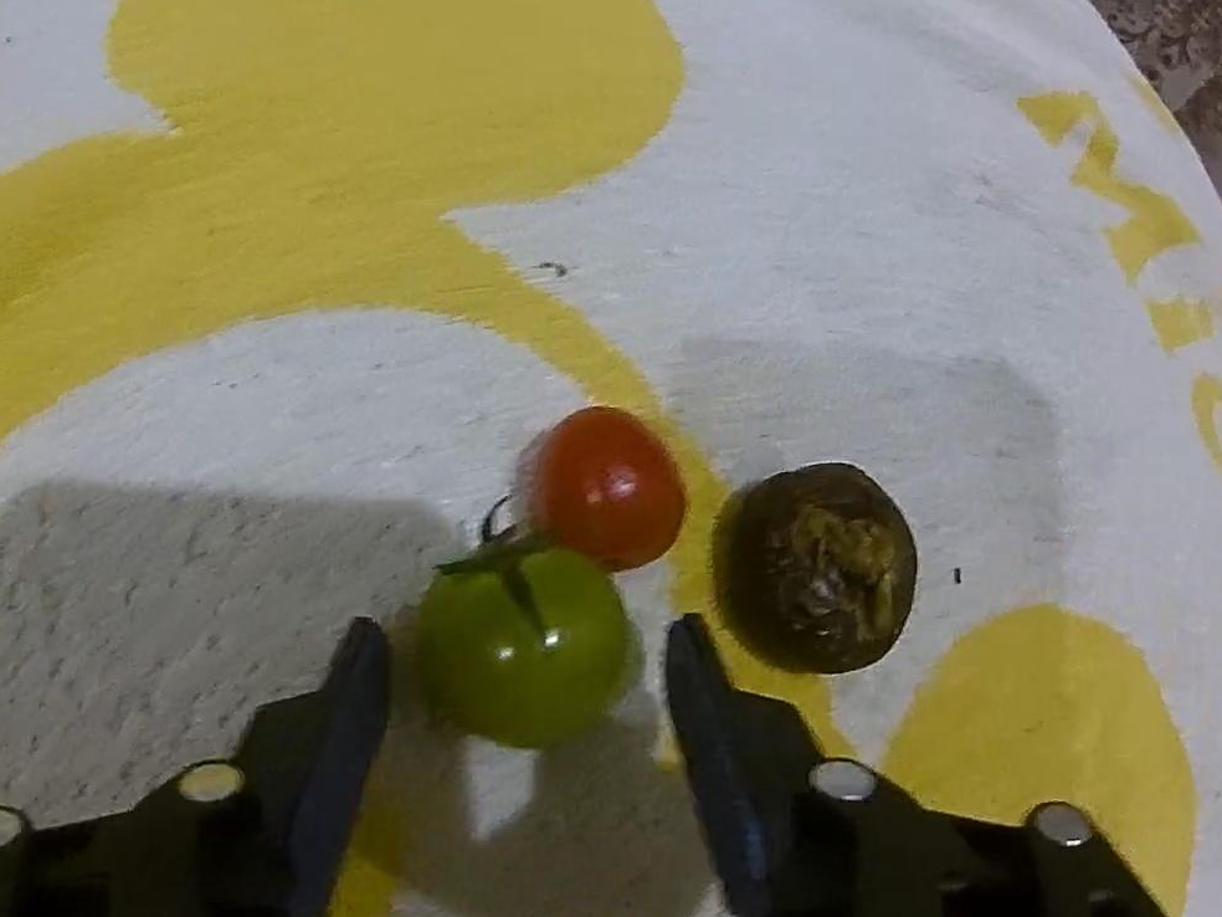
Sweeping a ruler's edge top-to-bottom across the picture, which object does it meet first, the red tomato at 606,480 or the green tomato at 523,631? -> the red tomato
If you faced the camera, which of your ears, right or left, would be nearer to the cartoon towel at 68,312? -> right
